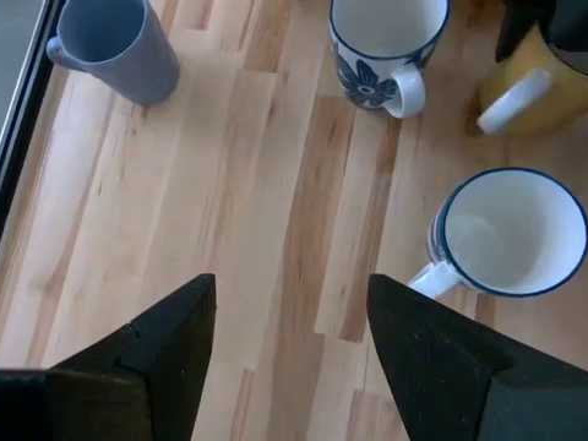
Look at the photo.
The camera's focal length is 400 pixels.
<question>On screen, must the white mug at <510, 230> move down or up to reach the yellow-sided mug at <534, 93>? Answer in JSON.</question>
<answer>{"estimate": "up"}</answer>
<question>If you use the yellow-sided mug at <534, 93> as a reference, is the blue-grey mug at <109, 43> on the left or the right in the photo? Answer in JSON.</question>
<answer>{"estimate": "left"}</answer>
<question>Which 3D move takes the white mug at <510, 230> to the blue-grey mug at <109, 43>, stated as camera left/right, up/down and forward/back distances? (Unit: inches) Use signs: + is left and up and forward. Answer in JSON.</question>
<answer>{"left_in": 14, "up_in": 7, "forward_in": 3}</answer>
